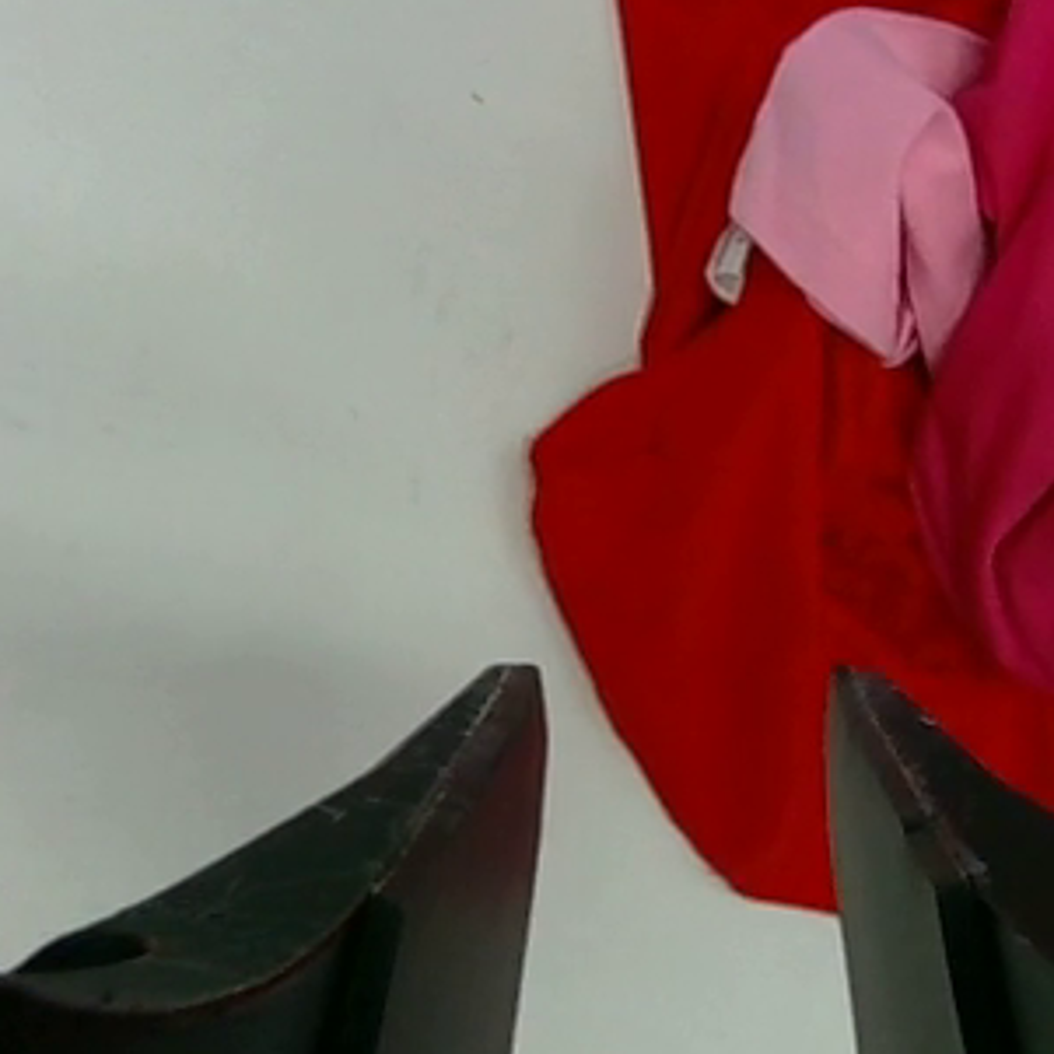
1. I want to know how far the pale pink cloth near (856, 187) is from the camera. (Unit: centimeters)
Looks like 39.5 centimeters.
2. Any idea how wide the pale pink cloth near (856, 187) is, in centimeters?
Close to 7.4 centimeters.
